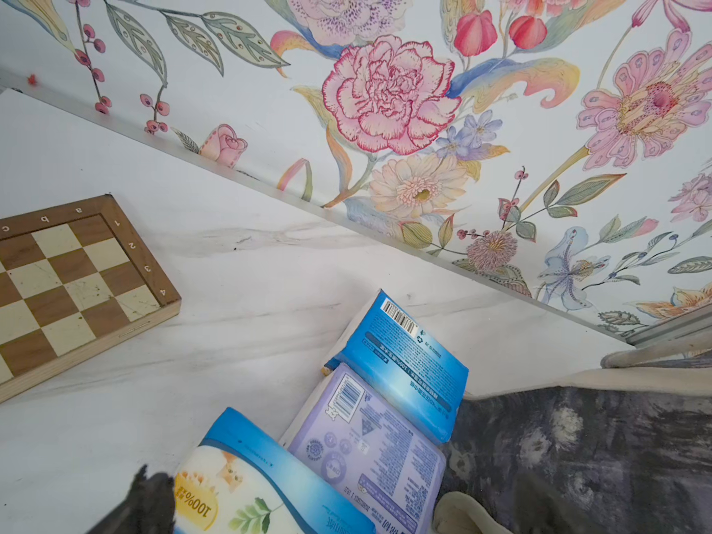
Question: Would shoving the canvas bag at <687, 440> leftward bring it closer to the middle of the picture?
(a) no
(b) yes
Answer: (b)

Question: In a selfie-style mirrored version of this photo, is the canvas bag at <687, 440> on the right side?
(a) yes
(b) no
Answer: (b)

